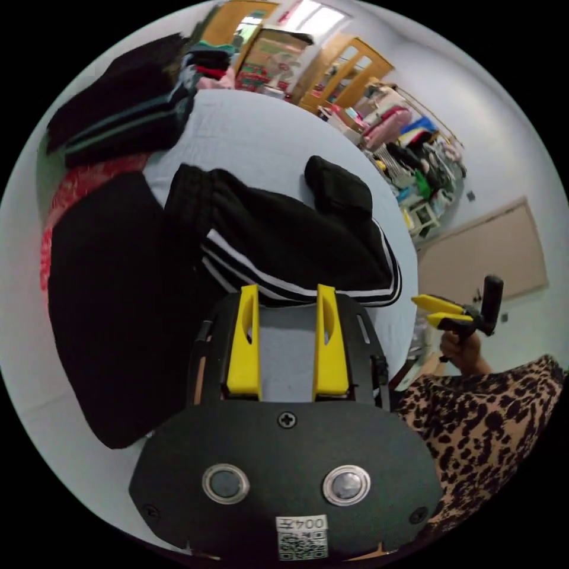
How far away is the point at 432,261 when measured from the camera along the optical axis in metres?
1.995

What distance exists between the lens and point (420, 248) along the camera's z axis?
2.114 meters

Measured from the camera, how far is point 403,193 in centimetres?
152.2

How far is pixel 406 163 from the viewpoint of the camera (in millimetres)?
1196

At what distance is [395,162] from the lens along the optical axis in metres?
1.235

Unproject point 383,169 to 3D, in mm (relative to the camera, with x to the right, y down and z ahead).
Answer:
(1038, -1300, 1344)

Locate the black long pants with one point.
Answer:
(284, 237)

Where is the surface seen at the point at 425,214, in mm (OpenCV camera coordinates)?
(1854, -1007, 1647)

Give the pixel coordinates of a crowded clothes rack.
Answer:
(409, 136)

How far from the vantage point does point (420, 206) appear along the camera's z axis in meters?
1.639

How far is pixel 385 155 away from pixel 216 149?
194.2cm

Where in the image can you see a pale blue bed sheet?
[261, 130]

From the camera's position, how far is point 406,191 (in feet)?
4.931

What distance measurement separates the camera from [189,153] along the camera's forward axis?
0.262 meters
